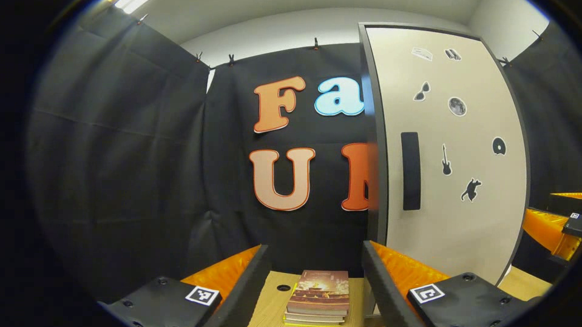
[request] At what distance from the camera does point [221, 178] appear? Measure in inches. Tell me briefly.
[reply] The estimated depth of point [221, 178] from the camera is 37.7 inches.
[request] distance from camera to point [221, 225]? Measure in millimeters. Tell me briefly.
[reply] In this image, the depth of point [221, 225] is roughly 918 millimeters.
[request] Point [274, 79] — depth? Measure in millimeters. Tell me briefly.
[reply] Point [274, 79] sits 954 millimeters from the camera.
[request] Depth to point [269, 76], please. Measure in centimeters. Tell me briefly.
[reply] Point [269, 76] lies at roughly 96.3 centimeters from the camera.
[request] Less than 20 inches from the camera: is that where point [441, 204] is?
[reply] yes
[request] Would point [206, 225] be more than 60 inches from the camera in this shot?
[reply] no
